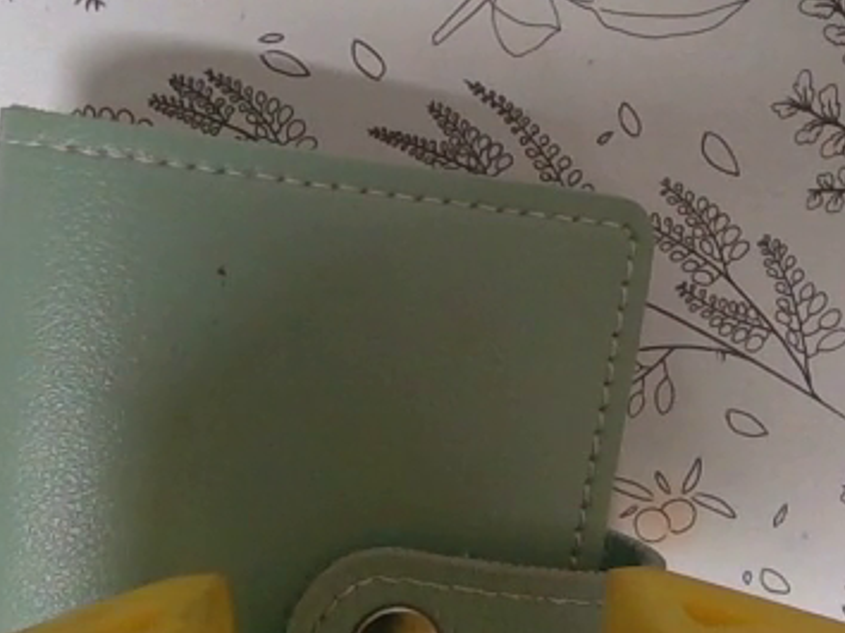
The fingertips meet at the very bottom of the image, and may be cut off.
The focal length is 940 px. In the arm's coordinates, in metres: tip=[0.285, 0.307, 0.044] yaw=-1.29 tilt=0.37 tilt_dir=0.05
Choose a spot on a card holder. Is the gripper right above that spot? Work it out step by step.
Card holder: at (282, 369)
Where the gripper would land: (417, 604)
Error right in the picture ≈ -0.013 m
Error up in the picture ≈ 0.024 m
Picture right, in the arm's axes = (cos(yaw), sin(yaw)) = (cos(-1.29), sin(-1.29)) = (0.277, -0.961)
Picture up, in the arm's axes = (-sin(yaw), cos(yaw)) = (0.961, 0.277)
Move = error right × picture right + error up × picture up = -0.013 × (0.277, -0.961) + 0.024 × (0.961, 0.277) = (0.019, 0.019) m
Target = tip + move = (0.285, 0.307) + (0.019, 0.019) = (0.304, 0.326) m
Length of the move = √(0.019² + 0.019²) = 0.027 m
Lined up (within 0.02 m)? 0.027 ≥ 0.02, so no
